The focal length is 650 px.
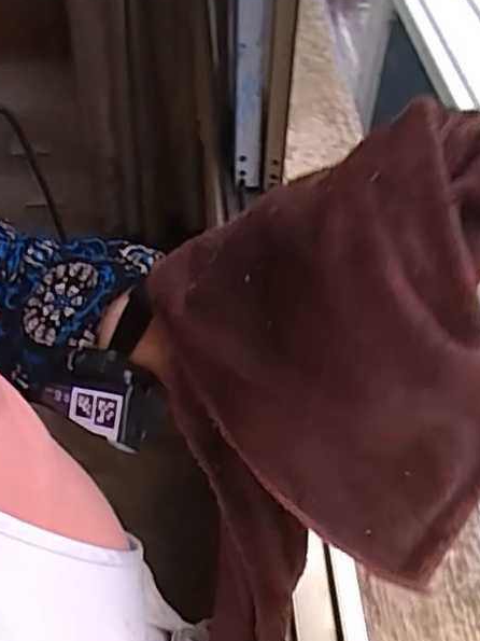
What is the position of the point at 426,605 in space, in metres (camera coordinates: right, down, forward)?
(0.127, 0.194, 0.433)

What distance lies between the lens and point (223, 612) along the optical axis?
0.379m

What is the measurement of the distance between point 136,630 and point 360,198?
20.0cm

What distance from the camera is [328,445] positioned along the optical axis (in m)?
0.282

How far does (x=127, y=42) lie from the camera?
1679 mm

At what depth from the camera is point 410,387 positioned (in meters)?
0.248

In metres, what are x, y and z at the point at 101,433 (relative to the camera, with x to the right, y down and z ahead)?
(-0.071, 0.058, 0.327)

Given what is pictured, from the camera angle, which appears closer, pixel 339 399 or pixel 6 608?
pixel 6 608

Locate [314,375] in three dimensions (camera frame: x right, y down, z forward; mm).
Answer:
(29, 22, 256)

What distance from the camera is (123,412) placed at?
1.049ft

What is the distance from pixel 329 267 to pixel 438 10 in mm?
1067

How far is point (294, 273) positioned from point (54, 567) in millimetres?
145

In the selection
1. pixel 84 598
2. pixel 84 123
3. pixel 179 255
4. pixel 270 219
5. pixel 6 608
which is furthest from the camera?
pixel 84 123

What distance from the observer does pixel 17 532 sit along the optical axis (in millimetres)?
228

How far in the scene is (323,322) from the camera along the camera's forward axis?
0.242 m

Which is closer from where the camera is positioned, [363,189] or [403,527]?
[363,189]

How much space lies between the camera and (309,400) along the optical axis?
10.47 inches

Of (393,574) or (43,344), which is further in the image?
(43,344)

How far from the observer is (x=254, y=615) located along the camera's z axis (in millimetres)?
369

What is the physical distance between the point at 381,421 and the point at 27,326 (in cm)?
20.4

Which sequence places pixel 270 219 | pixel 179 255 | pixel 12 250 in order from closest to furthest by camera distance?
pixel 270 219 → pixel 179 255 → pixel 12 250

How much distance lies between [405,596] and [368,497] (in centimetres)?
18.0

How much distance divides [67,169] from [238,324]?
1704 mm
